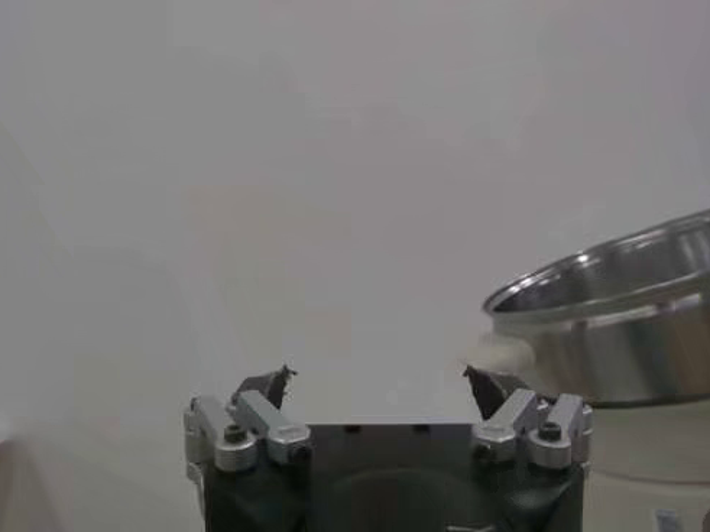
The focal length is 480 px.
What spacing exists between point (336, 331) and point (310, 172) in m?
0.222

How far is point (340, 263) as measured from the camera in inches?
25.81

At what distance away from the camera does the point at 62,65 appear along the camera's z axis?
25.15 inches

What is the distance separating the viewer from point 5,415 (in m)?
0.705

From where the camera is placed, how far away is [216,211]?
0.655m

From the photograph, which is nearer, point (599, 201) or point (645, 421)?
point (645, 421)

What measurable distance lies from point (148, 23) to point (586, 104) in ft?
1.915

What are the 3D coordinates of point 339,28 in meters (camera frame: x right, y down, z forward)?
(-0.021, -0.309, 0.618)

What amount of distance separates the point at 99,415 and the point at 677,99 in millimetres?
905

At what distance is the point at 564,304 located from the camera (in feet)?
1.618

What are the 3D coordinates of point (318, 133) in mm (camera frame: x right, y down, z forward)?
(-48, -176, 635)

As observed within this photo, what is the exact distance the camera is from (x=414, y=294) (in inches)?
25.80

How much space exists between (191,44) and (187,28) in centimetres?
2.1

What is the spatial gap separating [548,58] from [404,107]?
19.3cm

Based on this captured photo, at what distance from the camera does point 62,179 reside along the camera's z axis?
0.658m

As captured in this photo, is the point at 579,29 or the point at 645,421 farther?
the point at 579,29

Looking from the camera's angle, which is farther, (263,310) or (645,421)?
(263,310)

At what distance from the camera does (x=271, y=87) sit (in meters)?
0.631

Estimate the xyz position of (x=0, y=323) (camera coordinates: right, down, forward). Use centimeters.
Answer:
(-51.9, 8.3, 68.7)

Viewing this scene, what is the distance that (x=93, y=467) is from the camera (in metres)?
0.710

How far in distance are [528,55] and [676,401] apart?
1.551ft
